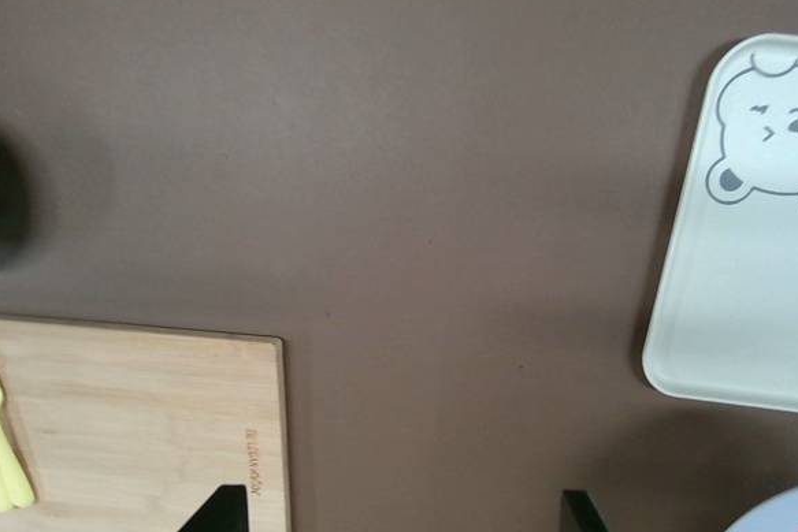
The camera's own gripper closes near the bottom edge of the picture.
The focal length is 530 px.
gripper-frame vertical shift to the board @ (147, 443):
down by 0.08 m
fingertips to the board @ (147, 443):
0.41 m
